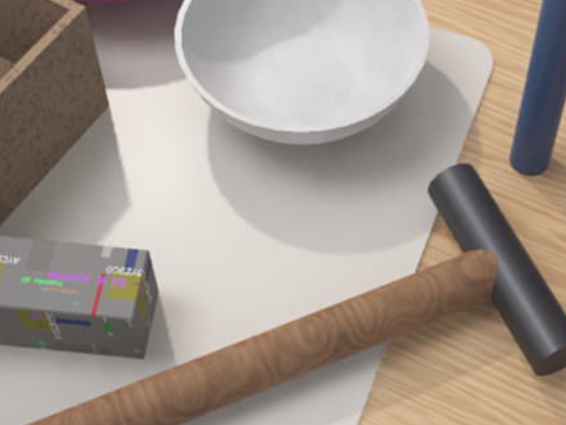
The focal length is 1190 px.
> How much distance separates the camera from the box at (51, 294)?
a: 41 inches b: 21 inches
b
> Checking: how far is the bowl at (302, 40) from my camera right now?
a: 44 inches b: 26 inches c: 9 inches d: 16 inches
b
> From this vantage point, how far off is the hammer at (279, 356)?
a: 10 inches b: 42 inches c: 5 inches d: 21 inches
d
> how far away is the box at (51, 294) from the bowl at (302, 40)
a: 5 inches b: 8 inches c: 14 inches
b
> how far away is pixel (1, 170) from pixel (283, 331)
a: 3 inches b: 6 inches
b
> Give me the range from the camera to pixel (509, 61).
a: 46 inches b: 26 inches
b
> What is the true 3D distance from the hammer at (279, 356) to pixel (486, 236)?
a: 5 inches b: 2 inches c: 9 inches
a
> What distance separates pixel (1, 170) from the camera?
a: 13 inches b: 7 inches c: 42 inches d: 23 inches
d
